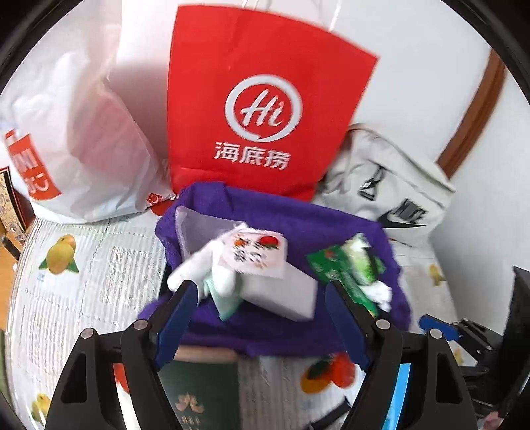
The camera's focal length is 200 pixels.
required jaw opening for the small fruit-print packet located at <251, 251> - 0.064 m.
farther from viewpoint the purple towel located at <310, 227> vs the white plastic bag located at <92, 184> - The purple towel.
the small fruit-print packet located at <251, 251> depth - 0.203 m.
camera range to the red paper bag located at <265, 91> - 0.181 m.
